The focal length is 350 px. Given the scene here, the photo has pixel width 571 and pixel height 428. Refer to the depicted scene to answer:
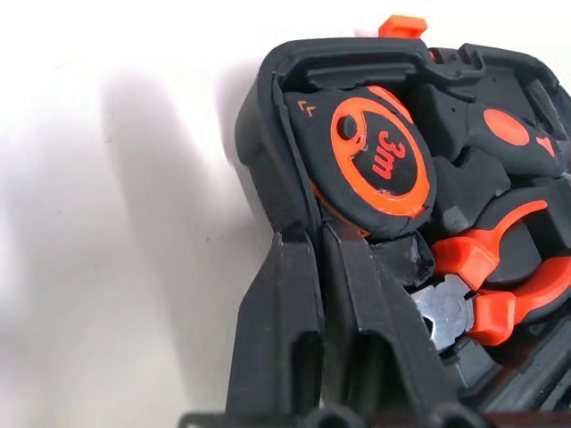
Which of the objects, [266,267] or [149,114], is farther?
[149,114]

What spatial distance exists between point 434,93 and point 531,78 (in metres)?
0.08

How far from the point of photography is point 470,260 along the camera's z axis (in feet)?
0.39

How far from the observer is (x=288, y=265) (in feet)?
0.24

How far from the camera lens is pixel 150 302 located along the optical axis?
0.331 ft

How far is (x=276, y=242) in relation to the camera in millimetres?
83

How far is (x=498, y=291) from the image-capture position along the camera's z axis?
126 millimetres

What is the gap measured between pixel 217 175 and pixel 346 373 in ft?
0.25

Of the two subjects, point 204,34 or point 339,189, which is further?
point 204,34

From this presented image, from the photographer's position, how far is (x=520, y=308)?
12.4cm

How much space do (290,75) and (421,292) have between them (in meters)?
0.08

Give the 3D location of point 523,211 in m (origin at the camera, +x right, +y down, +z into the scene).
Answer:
(0.094, -0.001, 0.137)

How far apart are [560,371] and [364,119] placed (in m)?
0.11

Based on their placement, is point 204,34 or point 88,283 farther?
point 204,34

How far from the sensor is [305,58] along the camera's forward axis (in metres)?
0.11

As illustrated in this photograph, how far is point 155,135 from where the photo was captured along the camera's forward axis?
11.5cm

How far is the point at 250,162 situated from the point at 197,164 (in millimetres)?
22

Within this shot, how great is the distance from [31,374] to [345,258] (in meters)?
0.08

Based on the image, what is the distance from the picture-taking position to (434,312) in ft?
0.35

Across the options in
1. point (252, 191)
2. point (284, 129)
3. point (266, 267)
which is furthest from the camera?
point (252, 191)

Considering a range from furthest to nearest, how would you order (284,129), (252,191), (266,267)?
(252,191)
(284,129)
(266,267)

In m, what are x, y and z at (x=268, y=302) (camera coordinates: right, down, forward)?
(-0.003, 0.016, 0.065)

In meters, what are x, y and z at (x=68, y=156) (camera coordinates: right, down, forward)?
(-0.064, -0.017, 0.103)
